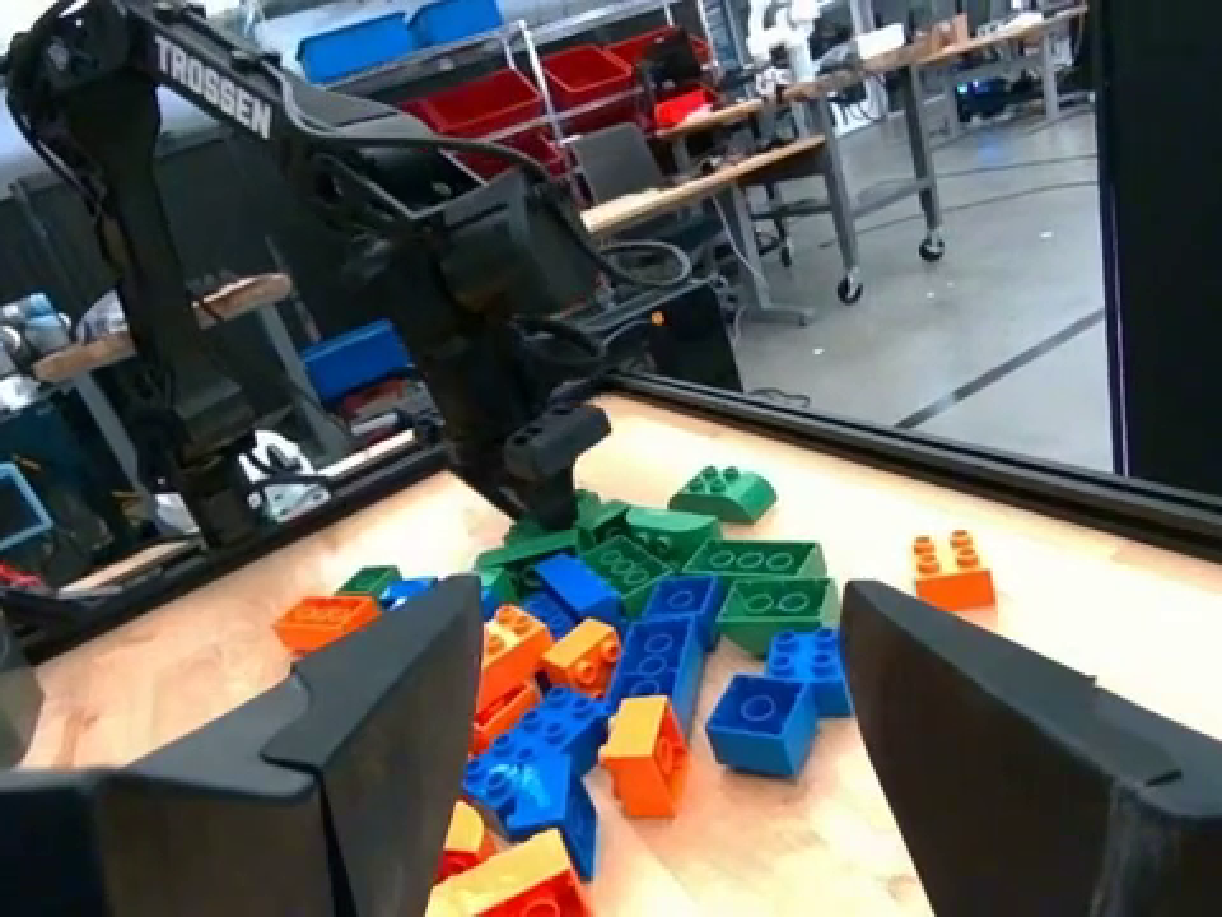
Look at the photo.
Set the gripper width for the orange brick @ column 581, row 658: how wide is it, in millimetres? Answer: about 29 mm
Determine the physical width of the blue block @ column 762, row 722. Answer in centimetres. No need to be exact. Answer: about 4 cm
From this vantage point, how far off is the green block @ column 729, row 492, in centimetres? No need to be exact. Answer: about 50 cm
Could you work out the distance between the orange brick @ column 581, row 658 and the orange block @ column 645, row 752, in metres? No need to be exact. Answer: about 0.08 m
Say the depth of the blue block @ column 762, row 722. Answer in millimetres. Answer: about 310 mm
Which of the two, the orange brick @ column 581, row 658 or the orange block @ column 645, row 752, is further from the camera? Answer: the orange brick
